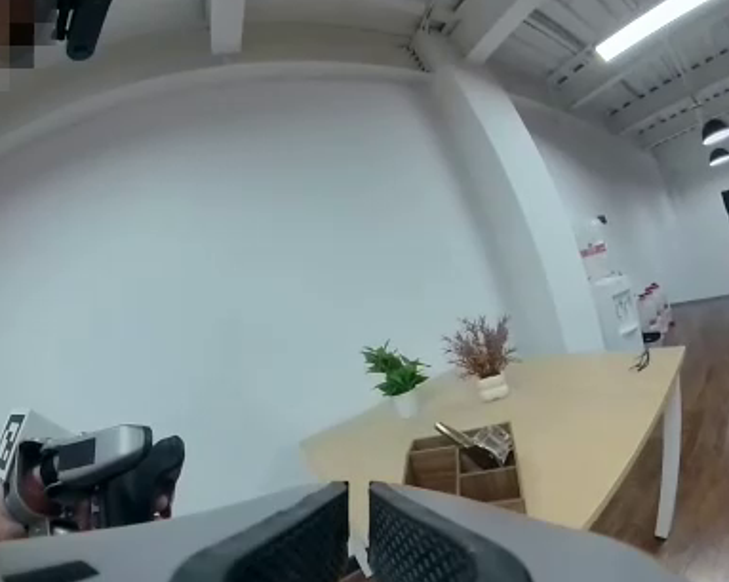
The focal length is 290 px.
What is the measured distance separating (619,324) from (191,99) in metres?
3.03

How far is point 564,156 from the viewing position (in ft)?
8.22

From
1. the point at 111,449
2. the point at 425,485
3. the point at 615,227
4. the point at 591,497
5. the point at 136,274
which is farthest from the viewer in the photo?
the point at 615,227

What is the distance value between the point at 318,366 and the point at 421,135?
1.54 m

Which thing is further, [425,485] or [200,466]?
[200,466]

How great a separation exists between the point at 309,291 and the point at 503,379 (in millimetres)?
840

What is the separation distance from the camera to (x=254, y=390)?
41.32 inches

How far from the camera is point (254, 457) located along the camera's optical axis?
977 millimetres

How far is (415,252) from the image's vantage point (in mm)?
1500

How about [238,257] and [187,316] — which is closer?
[187,316]

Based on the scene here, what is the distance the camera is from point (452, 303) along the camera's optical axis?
151.2 cm

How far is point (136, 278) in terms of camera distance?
3.232ft

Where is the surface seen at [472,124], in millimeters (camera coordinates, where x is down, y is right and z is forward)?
(-1068, 675, 1686)

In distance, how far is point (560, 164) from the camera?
242.6 centimetres

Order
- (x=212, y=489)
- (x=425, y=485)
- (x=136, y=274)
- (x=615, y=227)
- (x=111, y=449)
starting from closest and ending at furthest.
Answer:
(x=111, y=449)
(x=425, y=485)
(x=212, y=489)
(x=136, y=274)
(x=615, y=227)

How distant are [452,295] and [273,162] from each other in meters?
1.13

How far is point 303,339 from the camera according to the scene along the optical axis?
3.858ft

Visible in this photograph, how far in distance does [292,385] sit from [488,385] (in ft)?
2.48

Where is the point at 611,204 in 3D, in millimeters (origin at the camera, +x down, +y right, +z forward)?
(-1109, 2833, 2750)

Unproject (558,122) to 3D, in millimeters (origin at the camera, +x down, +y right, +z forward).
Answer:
(-1903, 2078, 2660)

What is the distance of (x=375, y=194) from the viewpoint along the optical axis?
149.7 cm

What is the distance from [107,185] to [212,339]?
2.874 feet

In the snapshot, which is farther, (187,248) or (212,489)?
(187,248)
